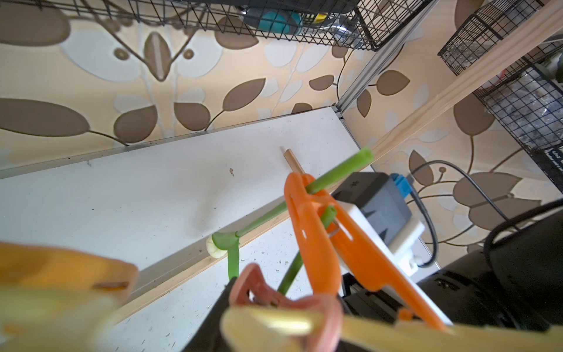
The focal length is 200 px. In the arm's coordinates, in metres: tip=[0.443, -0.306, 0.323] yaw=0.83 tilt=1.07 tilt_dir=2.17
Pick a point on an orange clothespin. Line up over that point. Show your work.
Orange clothespin: pixel (307, 232)
Spot straight below the gripper: (281, 286)
Gap right in the picture ≈ 0.001 m
Gap up in the picture ≈ 0.018 m
Picture right, in the arm's axes = (cos(yaw), sin(yaw)) = (cos(0.83), sin(0.83)) = (0.675, 0.738)
Picture up, in the arm's axes = (-sin(yaw), cos(yaw)) = (-0.738, 0.675)
Move = gap right · picture right + gap up · picture up = 0.001 · (0.675, 0.738) + 0.018 · (-0.738, 0.675) = (-0.013, 0.013) m
Target = tip + move = (0.443, -0.306) + (-0.013, 0.013) = (0.430, -0.293) m
Distance to move = √((-0.013)² + 0.013²) = 0.018 m
Lined up to begin with (within 0.02 m)? 0.018 < 0.02, so yes
